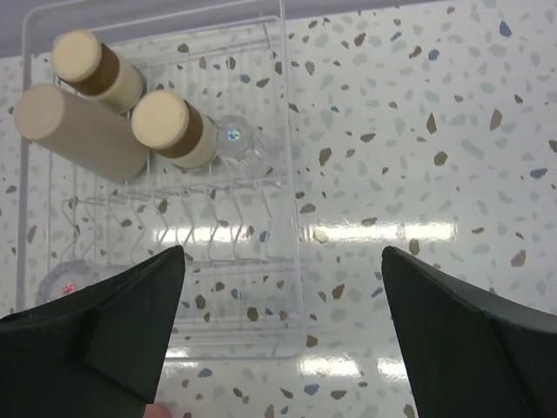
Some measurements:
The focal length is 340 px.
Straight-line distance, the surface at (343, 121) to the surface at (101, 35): three hundred eighty-seven millimetres.
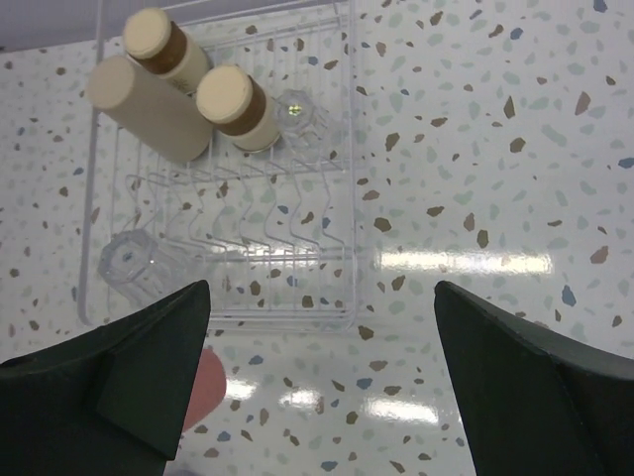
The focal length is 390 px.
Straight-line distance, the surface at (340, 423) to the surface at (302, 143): three hundred twenty-one millimetres.
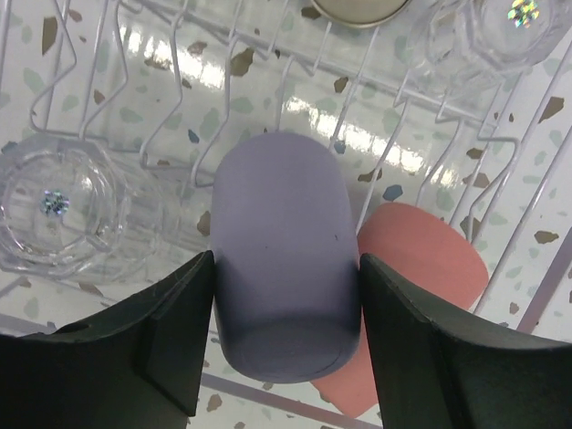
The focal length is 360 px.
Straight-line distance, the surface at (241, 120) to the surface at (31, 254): one hundred sixty millimetres.
